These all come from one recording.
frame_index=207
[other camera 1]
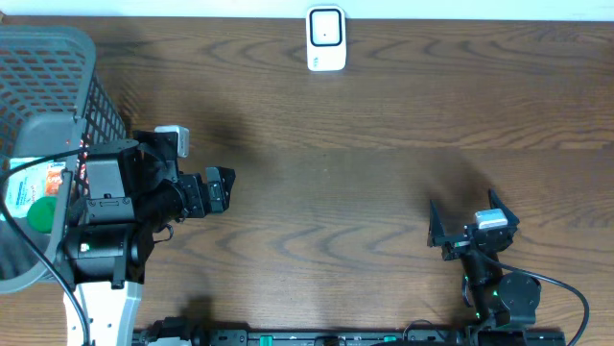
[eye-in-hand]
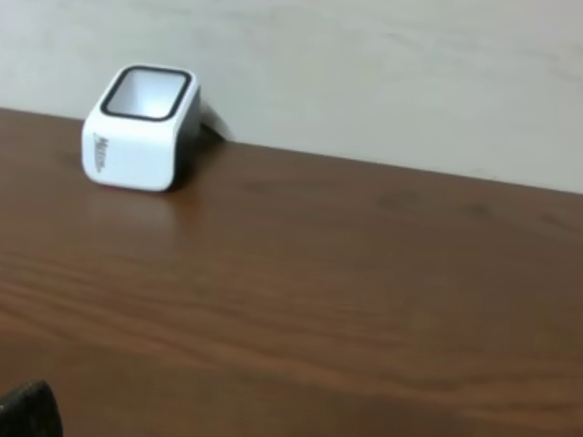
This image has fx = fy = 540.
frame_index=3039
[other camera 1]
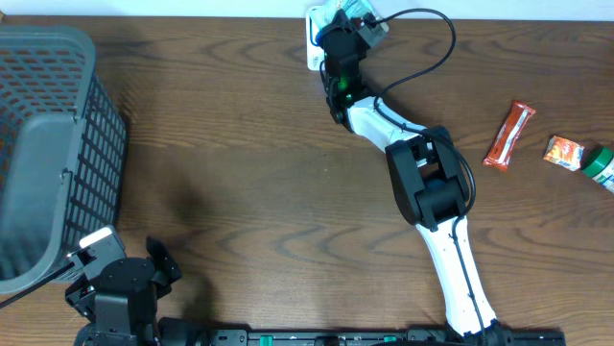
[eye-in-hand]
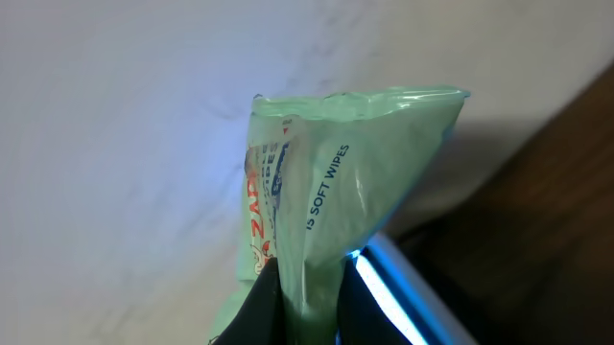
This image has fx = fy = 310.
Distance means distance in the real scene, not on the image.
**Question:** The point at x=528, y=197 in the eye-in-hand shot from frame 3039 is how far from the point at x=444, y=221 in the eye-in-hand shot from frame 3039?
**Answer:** 2.3 inches

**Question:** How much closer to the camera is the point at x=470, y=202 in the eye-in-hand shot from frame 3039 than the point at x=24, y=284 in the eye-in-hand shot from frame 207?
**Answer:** 6.4 inches

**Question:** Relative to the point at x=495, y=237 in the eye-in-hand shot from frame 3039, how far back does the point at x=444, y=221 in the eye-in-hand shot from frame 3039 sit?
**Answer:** 1.5 inches

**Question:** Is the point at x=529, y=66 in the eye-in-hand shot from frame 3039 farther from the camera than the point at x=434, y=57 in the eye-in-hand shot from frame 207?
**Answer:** No

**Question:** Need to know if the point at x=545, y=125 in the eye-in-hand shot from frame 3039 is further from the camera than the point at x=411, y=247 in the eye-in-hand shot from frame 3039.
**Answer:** No

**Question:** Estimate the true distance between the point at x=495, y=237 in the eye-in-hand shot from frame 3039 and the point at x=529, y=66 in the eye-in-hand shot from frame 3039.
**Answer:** 4.0 inches

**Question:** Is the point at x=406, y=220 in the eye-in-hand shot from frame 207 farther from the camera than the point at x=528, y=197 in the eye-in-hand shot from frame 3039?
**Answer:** Yes

